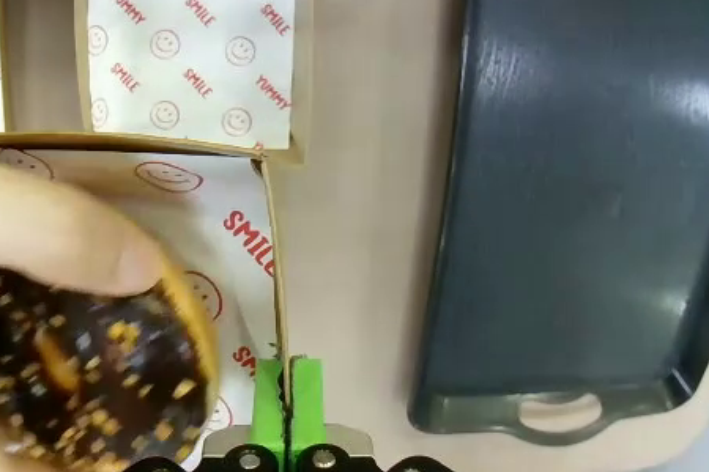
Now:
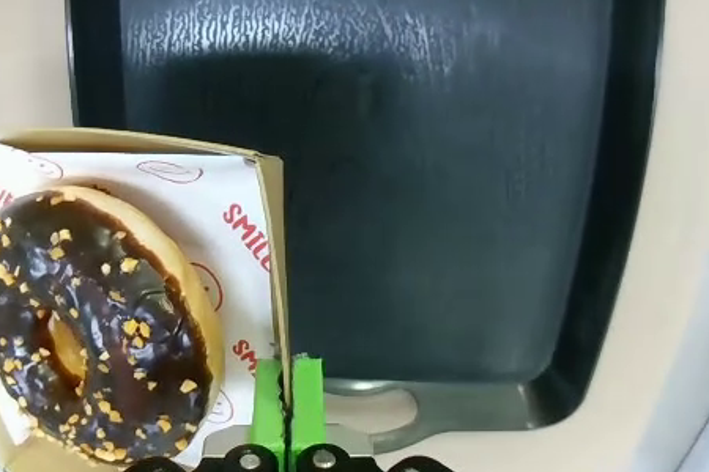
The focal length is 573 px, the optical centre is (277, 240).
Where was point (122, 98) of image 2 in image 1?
[455, 199]
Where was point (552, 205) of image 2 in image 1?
[694, 267]
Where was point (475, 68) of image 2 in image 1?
[671, 185]
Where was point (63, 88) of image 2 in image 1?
[399, 186]
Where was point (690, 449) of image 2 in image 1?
hidden
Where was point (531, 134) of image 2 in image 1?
[691, 225]
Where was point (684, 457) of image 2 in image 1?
hidden
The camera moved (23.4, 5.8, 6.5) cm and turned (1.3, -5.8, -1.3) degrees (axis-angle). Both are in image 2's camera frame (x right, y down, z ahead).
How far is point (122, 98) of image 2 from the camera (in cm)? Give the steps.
In image 1: (455, 199)
Lens distortion: too large to triangulate
Depth ≈ 28.4 cm
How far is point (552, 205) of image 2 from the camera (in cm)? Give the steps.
In image 1: (694, 267)
Lens distortion: too large to triangulate
Depth ≈ 28.4 cm
